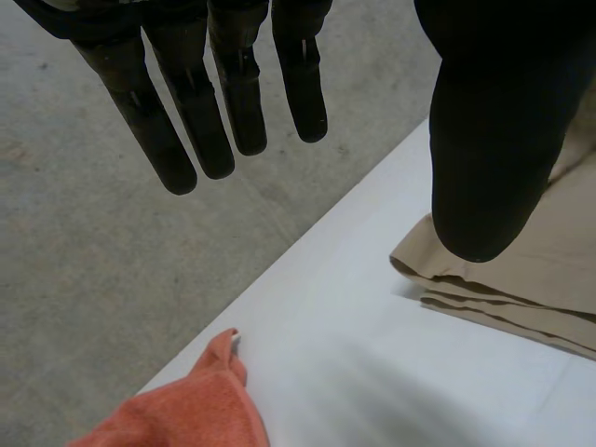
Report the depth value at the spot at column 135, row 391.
It's 62 cm away.
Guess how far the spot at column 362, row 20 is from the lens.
Depth: 78 cm.
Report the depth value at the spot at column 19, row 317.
Depth: 56 cm.
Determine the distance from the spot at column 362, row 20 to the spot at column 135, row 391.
86 cm or so.
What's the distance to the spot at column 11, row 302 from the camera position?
I'd say 55 cm.
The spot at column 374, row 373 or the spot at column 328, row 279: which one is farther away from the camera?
Looks like the spot at column 328, row 279.
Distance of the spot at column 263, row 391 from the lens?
It's roughly 38 cm from the lens.
